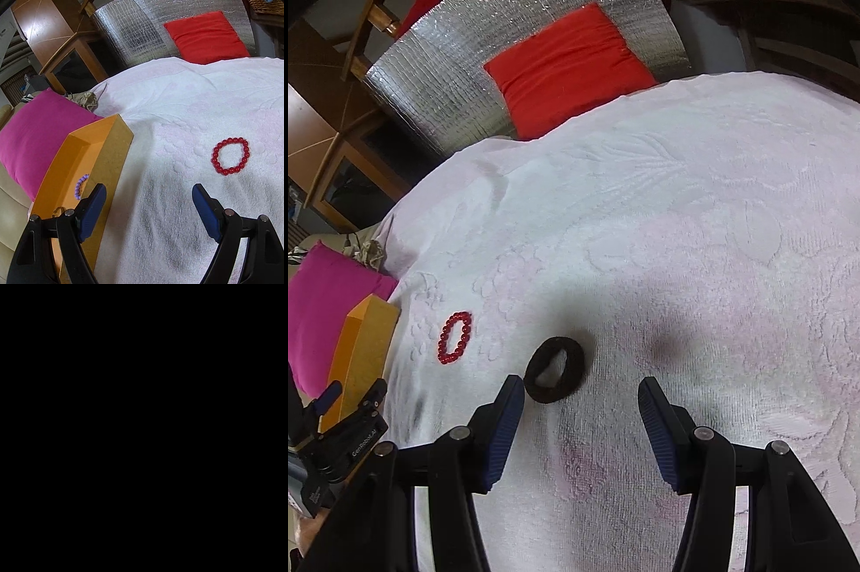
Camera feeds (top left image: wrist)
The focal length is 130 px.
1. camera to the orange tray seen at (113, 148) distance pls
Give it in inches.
Somewhere near 9.0 inches.
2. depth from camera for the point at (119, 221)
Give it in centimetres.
I'd say 17.0 centimetres.
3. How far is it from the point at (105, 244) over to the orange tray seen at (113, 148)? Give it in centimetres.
Roughly 16.0 centimetres in a straight line.
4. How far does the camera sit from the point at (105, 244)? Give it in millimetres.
Close to 151 millimetres.
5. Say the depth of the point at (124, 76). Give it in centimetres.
I'd estimate 52.5 centimetres.
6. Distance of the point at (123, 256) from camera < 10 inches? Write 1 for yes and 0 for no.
1
